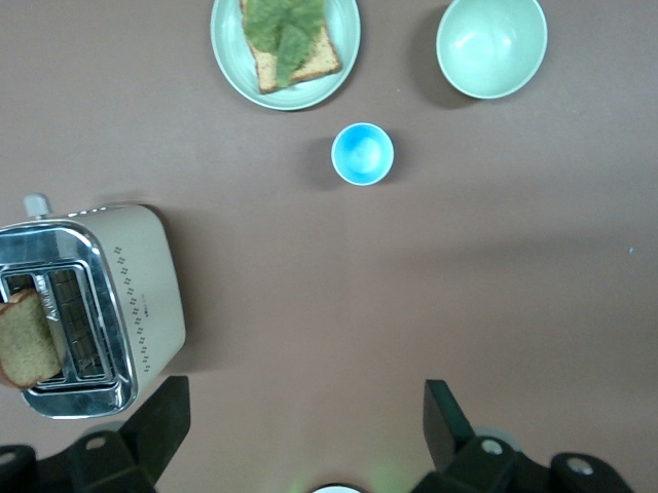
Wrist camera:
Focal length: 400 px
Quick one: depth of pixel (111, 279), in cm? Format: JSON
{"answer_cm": 45.8}
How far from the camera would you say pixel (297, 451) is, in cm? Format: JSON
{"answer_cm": 70.1}
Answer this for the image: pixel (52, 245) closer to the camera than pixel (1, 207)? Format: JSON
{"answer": true}
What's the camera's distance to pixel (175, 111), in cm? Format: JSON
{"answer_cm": 57.6}
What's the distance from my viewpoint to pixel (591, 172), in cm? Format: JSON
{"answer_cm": 57.4}
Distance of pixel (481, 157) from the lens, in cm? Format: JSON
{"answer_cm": 57.6}
